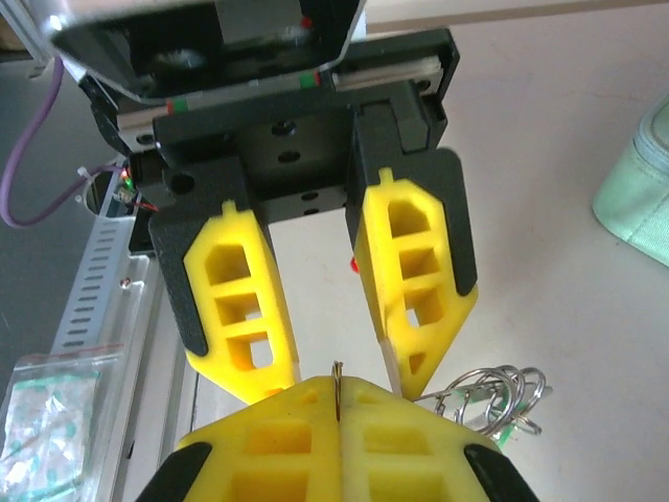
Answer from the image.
Looking at this photo, what's the depth of the spot at pixel (637, 334)?
Answer: Depth: 0.314 meters.
Give the depth of the spot at pixel (541, 302) relative to the camera.
Answer: Close to 0.335 meters.
am i right that the spot at pixel (167, 363) is further from camera than the spot at pixel (476, 64)
(Y/N)
Answer: N
